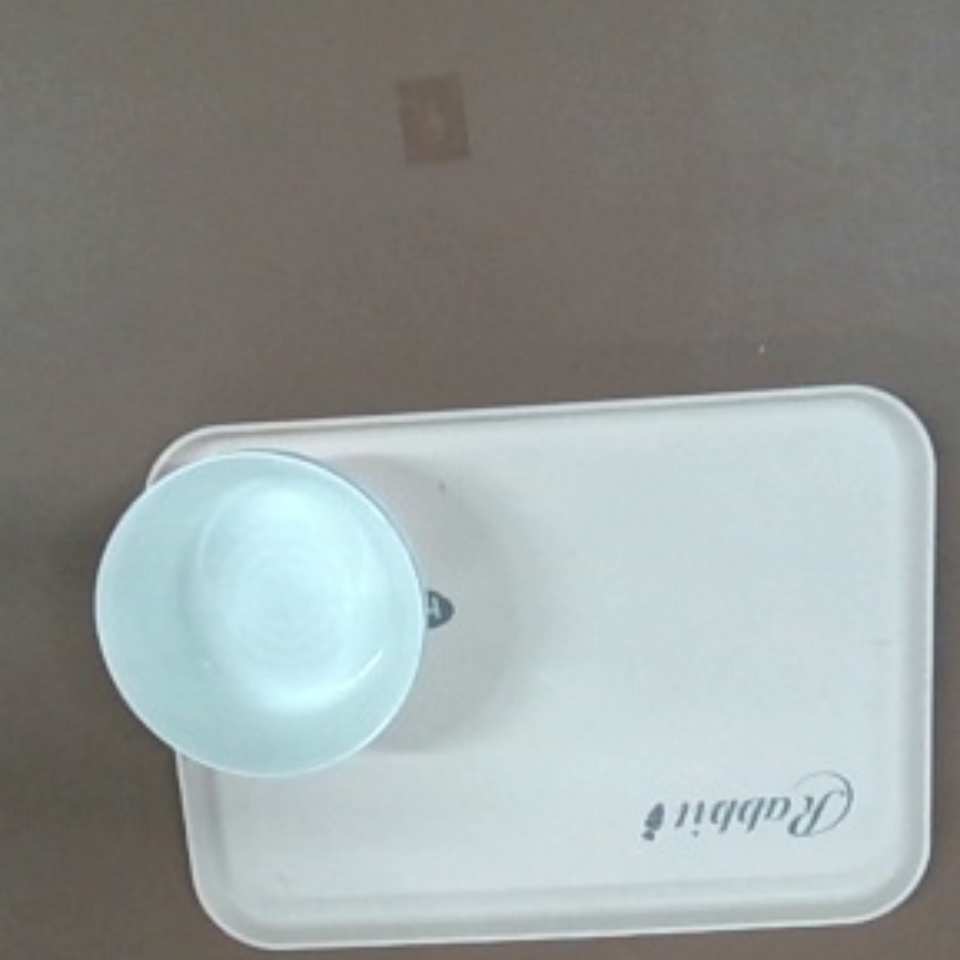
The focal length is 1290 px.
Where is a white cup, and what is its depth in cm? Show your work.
Location: (267, 606)
Edges: (142, 494), (380, 732)
Apparent span = sqrt((380 - 142)^2 + (732 - 494)^2) = 337 px
Actual span ≈ 12.0 cm
Depth = focal length * actual span / apparent span = 1290 * 12.0 / 337 = 45.9 cm
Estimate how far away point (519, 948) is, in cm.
55.3
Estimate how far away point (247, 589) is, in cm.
50.0
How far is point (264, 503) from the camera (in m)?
0.484
